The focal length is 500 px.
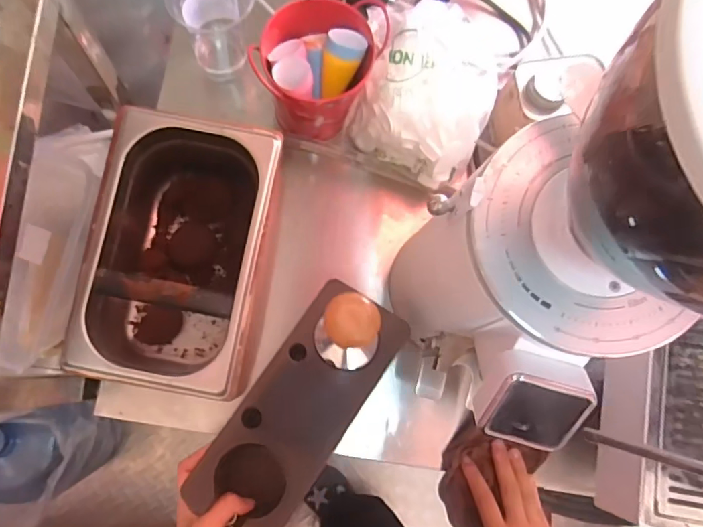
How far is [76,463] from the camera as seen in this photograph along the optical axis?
891 mm

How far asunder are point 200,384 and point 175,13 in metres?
0.390

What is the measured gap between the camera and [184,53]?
62.4 cm

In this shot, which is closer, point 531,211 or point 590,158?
point 590,158

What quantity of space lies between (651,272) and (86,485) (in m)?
1.378

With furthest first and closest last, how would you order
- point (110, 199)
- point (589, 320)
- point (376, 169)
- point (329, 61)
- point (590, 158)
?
point (376, 169)
point (329, 61)
point (110, 199)
point (589, 320)
point (590, 158)

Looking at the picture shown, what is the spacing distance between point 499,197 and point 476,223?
0.024 meters

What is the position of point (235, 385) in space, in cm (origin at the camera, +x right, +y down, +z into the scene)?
(-10.9, 11.5, 45.2)

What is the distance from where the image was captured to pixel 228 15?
0.572 metres

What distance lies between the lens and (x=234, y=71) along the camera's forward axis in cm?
62.2

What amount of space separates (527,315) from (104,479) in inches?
50.22

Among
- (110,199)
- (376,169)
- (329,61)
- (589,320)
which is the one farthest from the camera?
(376,169)

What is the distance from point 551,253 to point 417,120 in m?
0.248

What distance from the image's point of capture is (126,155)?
47.8cm

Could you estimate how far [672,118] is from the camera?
17.5 centimetres

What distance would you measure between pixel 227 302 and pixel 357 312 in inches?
5.64

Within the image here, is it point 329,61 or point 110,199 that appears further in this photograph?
point 329,61

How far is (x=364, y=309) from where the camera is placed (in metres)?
0.391

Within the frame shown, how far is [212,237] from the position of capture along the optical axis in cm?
56.4

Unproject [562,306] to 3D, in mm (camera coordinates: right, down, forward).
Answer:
(133, 29, 342)

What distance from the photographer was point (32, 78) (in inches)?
14.55

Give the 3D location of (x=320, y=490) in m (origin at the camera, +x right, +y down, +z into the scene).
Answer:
(-0.075, 0.539, 1.147)

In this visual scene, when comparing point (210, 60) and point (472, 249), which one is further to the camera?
point (210, 60)
